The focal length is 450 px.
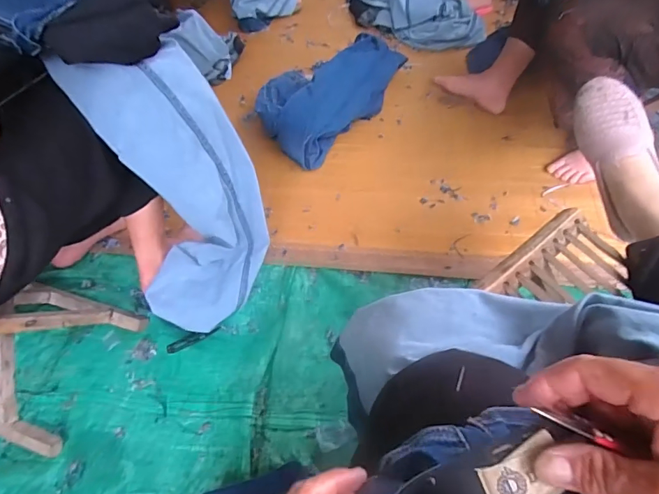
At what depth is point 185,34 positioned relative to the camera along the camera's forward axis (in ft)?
4.19

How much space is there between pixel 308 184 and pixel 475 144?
1.396 feet

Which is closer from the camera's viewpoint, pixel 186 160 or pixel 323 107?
pixel 186 160

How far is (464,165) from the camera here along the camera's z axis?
3.514 feet

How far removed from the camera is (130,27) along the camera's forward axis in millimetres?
593

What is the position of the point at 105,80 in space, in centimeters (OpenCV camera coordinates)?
(-31.5, -23.4, 63.7)

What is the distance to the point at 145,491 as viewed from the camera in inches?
25.29

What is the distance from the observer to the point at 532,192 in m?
0.99

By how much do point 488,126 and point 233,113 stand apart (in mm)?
691

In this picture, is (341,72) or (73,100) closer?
(73,100)

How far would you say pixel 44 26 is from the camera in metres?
0.54

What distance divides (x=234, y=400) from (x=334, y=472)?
47.2 centimetres

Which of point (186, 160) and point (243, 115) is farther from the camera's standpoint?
point (243, 115)

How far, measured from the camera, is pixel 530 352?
0.42 m

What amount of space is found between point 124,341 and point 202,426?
230mm

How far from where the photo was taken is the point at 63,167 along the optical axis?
61.4 cm

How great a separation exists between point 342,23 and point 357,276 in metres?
1.10

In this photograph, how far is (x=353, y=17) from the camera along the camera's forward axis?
1.61 metres

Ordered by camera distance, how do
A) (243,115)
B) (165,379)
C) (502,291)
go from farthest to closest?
(243,115) > (165,379) > (502,291)

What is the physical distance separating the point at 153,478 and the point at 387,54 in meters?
1.14

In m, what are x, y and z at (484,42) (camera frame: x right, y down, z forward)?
(0.462, -0.611, 1.356)

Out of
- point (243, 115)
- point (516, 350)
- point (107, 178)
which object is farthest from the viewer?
point (243, 115)

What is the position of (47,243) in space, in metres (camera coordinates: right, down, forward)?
(-0.365, -0.005, 0.588)
